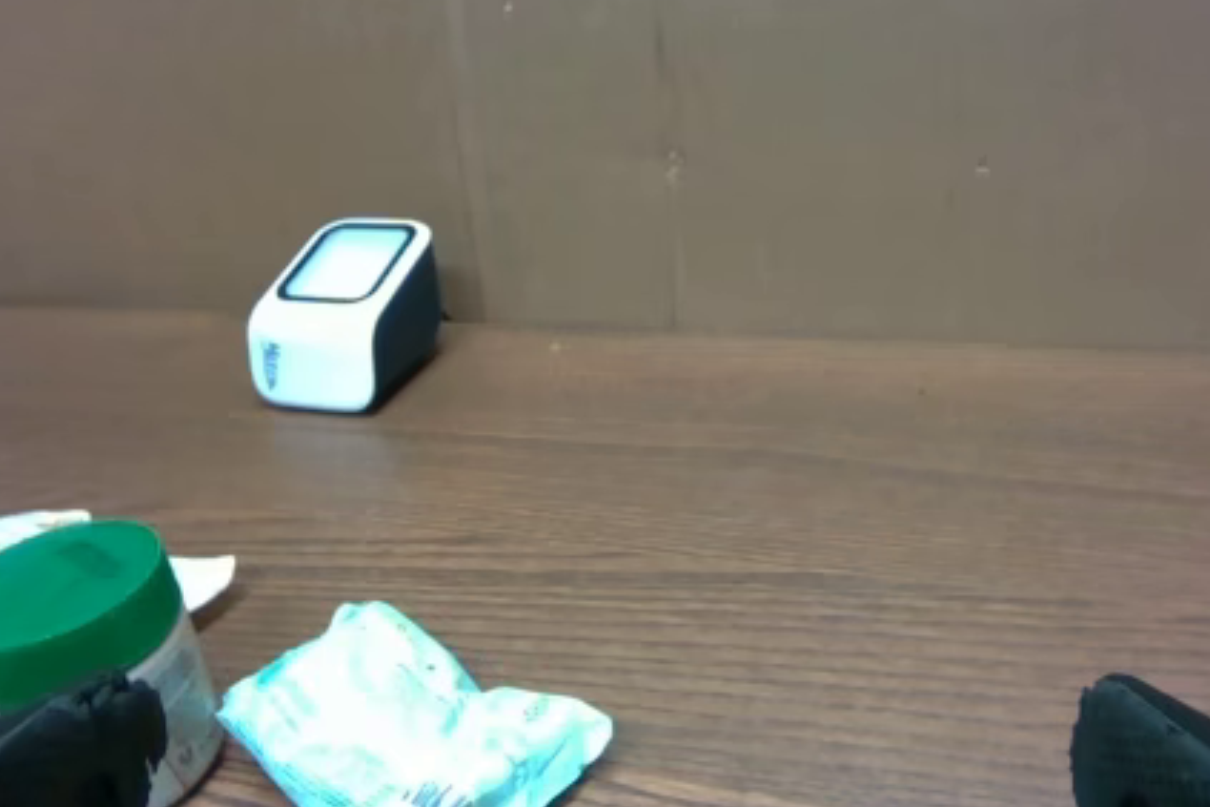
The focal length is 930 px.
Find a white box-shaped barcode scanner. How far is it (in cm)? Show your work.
Pixel: (344, 321)
Edges: (250, 314), (441, 314)
Size in the image = 441 − 250 = 191 px
Real size ≈ 12.0 cm
Distance = focal length × real size ÷ size in the image = 930 × 12.0 ÷ 191 = 58.4 cm
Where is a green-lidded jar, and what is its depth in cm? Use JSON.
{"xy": [64, 610], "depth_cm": 27.9}
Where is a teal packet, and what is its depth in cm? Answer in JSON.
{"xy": [421, 765], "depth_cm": 29.3}
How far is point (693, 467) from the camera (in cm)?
49.0
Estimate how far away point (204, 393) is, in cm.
61.6
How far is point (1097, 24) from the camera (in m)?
0.509
